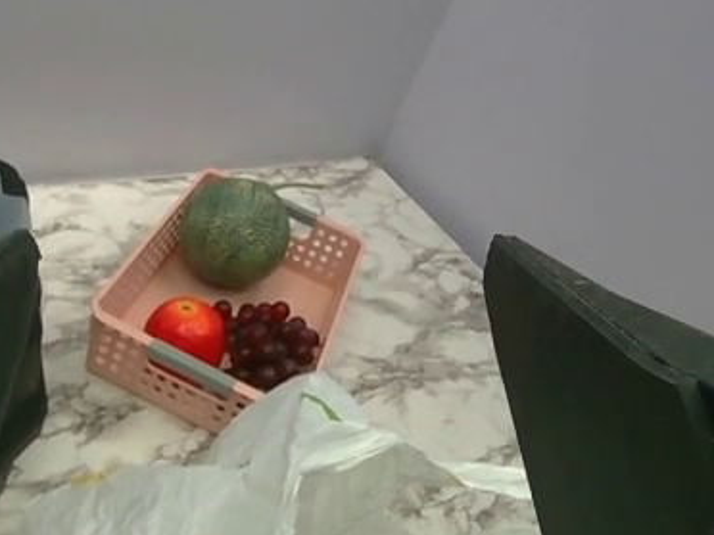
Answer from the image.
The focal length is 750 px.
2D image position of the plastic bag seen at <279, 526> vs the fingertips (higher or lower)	lower
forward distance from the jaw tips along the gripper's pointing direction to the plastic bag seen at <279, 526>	0.014m
